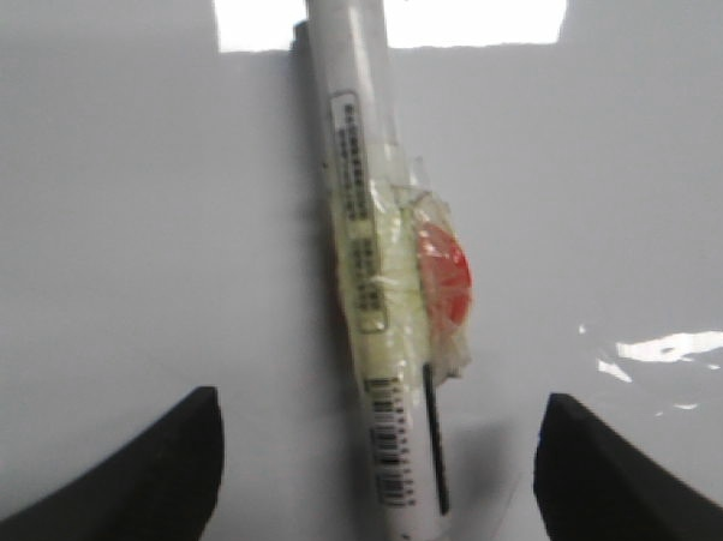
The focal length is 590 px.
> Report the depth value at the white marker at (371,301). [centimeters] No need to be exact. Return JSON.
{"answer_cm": 11}
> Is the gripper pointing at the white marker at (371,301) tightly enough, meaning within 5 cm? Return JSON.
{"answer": true}
